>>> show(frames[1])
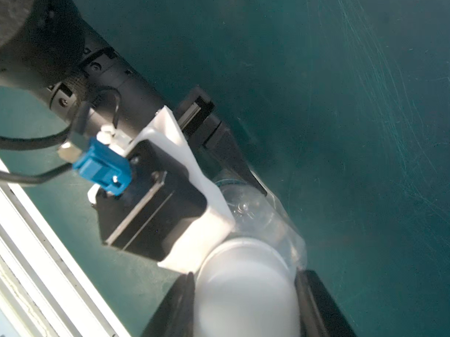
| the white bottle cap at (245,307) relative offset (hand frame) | Right by 2mm, down by 2mm, back by 5mm |
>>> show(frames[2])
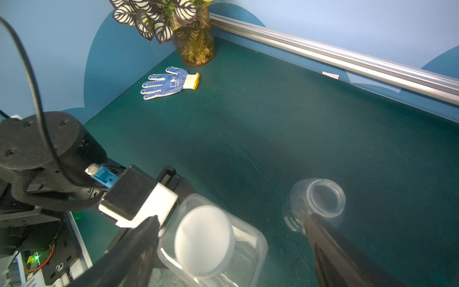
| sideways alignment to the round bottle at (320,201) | Right by 109mm |
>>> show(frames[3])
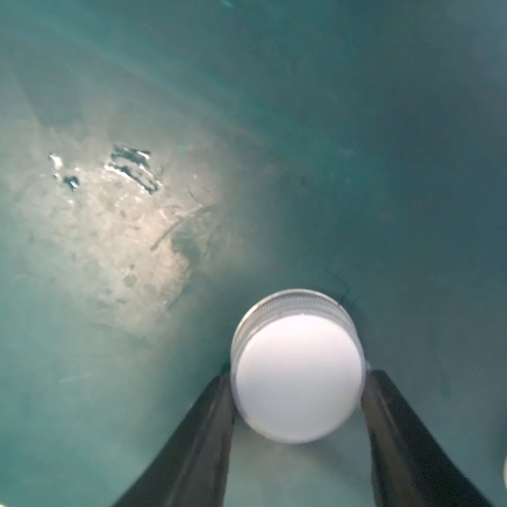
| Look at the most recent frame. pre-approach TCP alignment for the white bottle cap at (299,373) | Right by 2mm, up by 14mm |
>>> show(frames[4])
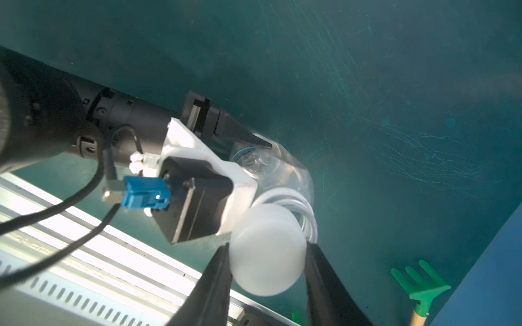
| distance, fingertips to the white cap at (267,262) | 7mm |
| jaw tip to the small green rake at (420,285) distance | 363mm |
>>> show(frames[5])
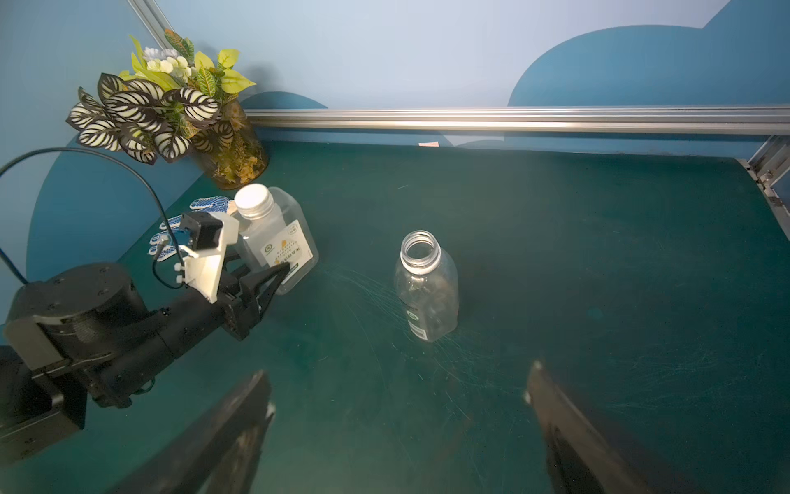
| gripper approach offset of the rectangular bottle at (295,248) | 285mm |
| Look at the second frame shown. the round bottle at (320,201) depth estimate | 195mm |
